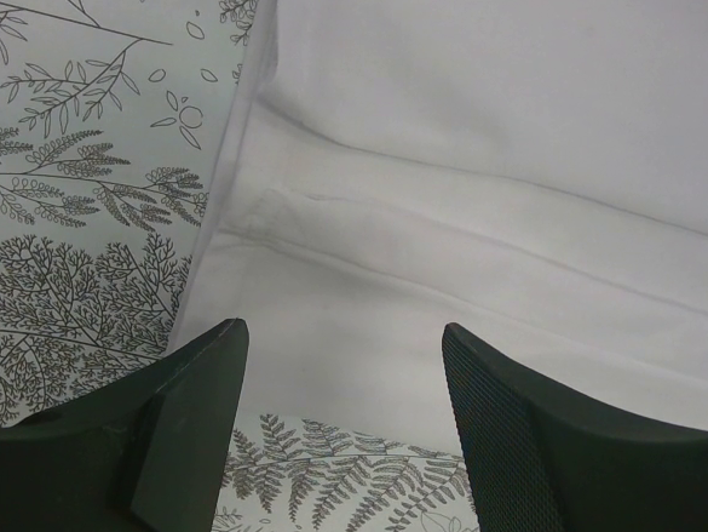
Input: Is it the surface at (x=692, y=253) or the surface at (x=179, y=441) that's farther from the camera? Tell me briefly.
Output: The farther one is the surface at (x=692, y=253).
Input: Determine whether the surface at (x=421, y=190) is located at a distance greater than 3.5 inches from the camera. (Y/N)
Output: Y
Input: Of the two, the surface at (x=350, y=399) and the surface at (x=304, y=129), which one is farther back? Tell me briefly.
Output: I think the surface at (x=350, y=399).
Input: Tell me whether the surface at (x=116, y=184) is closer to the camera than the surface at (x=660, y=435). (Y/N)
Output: N
